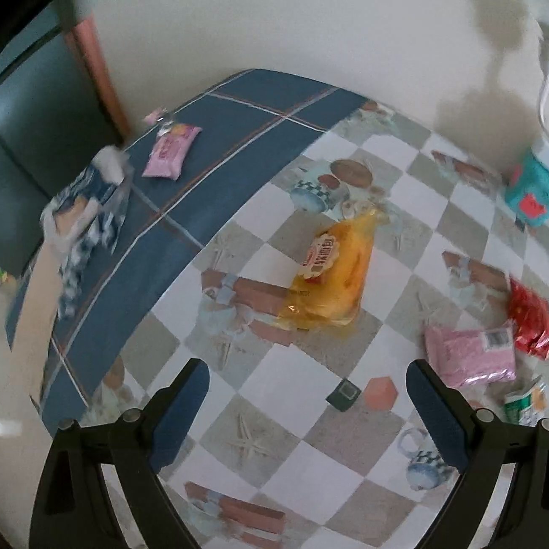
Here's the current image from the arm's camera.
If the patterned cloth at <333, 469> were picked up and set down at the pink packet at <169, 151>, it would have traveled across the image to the left.
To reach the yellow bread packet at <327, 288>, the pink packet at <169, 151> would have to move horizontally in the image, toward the right.
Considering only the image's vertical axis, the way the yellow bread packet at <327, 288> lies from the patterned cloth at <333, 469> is up.
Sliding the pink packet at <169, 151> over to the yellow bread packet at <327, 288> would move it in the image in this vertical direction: down.
